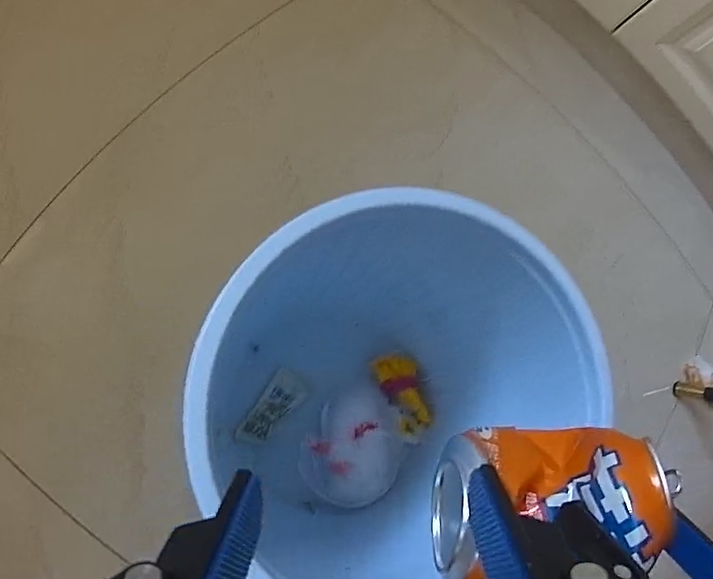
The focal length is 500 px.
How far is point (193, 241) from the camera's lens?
0.476 metres

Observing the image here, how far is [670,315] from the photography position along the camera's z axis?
0.635m

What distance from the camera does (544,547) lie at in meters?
0.082

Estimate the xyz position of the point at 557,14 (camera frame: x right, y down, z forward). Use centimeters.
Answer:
(31.4, -45.4, 67.0)

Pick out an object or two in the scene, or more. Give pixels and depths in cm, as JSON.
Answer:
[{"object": "bin", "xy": [590, 347], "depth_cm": 27.0}]

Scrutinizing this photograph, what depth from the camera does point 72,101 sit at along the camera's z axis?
0.471 metres

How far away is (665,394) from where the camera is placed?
603 millimetres

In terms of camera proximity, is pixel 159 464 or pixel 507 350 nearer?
pixel 507 350

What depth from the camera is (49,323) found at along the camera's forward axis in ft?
1.376

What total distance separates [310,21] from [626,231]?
20.23 inches

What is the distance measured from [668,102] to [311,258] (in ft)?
2.285

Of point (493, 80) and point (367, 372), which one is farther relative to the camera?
point (493, 80)

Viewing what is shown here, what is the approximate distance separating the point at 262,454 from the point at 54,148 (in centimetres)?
39.3

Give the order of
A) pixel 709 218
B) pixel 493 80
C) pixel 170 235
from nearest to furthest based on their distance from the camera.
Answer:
pixel 170 235
pixel 493 80
pixel 709 218

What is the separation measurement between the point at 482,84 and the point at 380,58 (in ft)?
0.468

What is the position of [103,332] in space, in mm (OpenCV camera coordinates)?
(-242, 35, 433)

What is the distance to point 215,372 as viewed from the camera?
224mm

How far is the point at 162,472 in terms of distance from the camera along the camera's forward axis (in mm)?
419
